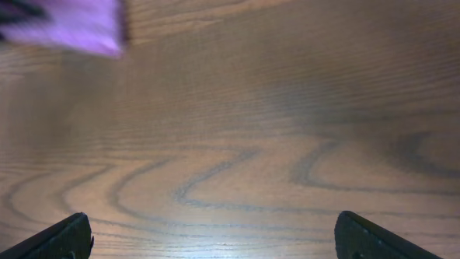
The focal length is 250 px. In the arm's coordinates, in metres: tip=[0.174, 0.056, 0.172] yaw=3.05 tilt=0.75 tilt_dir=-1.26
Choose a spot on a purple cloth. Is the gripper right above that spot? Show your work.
Purple cloth: pixel (82, 27)
Where the gripper would land: (269, 213)
Error right in the image ≈ -0.252 m
Error up in the image ≈ 0.261 m
Image right, in the arm's axes = (cos(yaw), sin(yaw)) = (cos(3.05), sin(3.05)) = (-0.996, 0.091)
Image up, in the arm's axes = (-sin(yaw), cos(yaw)) = (-0.091, -0.996)
Move = error right × image right + error up × image up = -0.252 × (-0.996, 0.091) + 0.261 × (-0.091, -0.996) = (0.227, -0.283) m
Target = tip + move = (0.174, 0.056) + (0.227, -0.283) = (0.401, -0.227) m
Length of the move = √(0.227² + (-0.283)²) = 0.363 m
Lined up (within 0.02 m)? 0.363 ≥ 0.02, so no
